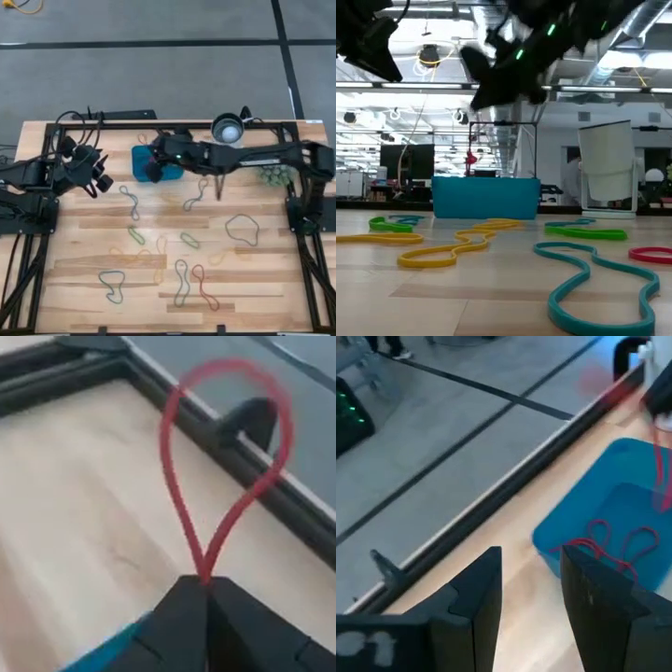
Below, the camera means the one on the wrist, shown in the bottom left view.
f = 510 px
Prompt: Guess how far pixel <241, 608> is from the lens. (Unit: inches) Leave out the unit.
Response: 3.4

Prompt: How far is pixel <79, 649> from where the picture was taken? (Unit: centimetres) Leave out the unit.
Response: 31.6

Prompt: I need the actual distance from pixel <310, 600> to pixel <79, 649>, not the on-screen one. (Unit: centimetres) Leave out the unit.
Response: 16.0

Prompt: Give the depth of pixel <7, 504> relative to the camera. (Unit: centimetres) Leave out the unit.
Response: 39.7

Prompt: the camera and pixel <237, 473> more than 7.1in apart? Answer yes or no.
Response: yes

